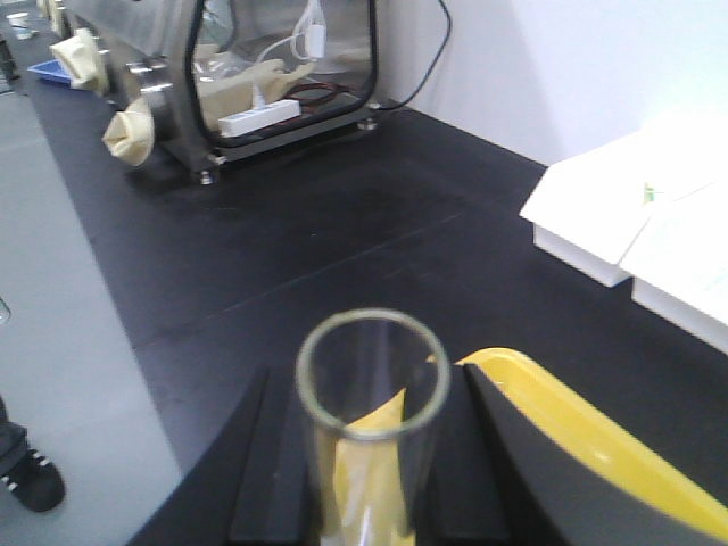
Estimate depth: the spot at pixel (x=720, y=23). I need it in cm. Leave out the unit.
69.4
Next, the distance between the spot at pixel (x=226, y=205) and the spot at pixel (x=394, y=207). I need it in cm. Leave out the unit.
29.1
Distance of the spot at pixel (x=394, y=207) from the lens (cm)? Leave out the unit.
93.1
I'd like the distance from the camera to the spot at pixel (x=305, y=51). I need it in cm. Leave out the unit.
106.3
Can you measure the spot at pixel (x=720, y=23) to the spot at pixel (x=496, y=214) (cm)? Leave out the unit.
37.3
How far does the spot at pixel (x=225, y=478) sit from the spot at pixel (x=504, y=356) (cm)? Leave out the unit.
53.8
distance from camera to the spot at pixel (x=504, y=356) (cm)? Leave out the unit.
58.7
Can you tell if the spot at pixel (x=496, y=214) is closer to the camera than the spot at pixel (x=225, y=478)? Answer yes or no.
no
